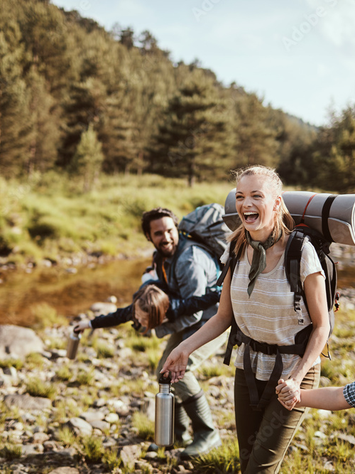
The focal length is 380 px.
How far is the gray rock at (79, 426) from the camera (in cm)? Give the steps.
Edges: (71, 417), (89, 435)
True span: about 28.5 cm
Apparent span = sqrt((89 - 71)^2 + (435 - 417)^2) = 25 px
Depth = focal length * true span / apparent span = 380 * 28.5 / 25 = 433.2 cm
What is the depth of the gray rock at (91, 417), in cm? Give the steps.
Edges: (80, 417), (103, 413)
True span: about 27.6 cm
Apparent span = sqrt((103 - 80)^2 + (417 - 413)^2) = 23 px
Depth = focal length * true span / apparent span = 380 * 27.6 / 23 = 456.0 cm
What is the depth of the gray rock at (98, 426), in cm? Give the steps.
Edges: (89, 422), (109, 428)
True span: about 24.0 cm
Apparent span = sqrt((109 - 89)^2 + (428 - 422)^2) = 21 px
Depth = focal length * true span / apparent span = 380 * 24.0 / 21 = 434.3 cm
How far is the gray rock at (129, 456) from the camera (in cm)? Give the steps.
Edges: (130, 445), (130, 471)
True span: about 25.2 cm
Apparent span = 471 - 445 = 26 px
Depth = focal length * true span / apparent span = 380 * 25.2 / 26 = 368.3 cm
